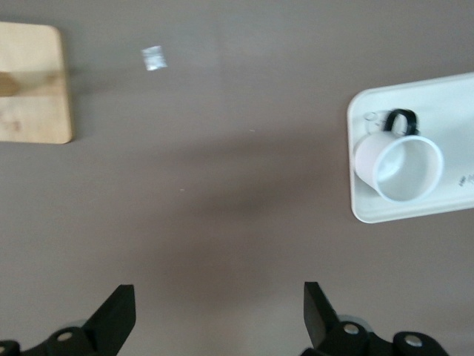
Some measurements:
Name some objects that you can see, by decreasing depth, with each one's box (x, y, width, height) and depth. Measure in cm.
1. white mug: [354, 109, 90, 94], 45.4 cm
2. white tray: [347, 73, 127, 150], 44.0 cm
3. wooden board: [0, 22, 73, 122], 41.3 cm

